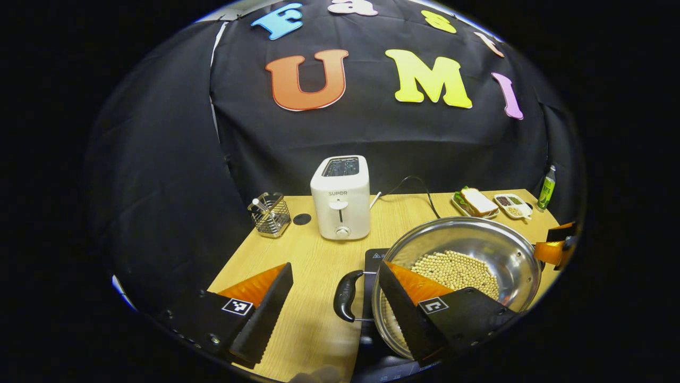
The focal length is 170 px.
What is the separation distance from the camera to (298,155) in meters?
0.580

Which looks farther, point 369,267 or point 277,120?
point 277,120

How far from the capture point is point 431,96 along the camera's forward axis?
45.4 cm

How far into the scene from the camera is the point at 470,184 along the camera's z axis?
0.581m

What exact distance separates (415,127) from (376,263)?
51.9 centimetres

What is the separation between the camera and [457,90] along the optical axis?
16.29 inches

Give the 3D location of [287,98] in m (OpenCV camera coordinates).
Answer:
(-0.178, -0.378, 0.483)

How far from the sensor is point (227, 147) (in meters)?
0.547

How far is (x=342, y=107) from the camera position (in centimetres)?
50.3

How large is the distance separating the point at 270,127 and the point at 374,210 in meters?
0.478

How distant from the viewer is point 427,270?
223mm

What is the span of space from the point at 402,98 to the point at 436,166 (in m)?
0.315

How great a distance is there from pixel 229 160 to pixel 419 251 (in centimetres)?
71.0

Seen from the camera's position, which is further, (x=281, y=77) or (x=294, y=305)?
(x=281, y=77)

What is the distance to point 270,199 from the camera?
1.347 ft

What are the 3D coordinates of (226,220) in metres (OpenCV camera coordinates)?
(-0.446, 0.120, 0.564)

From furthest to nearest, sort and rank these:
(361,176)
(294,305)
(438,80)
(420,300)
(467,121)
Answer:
(467,121) > (438,80) > (361,176) > (294,305) > (420,300)
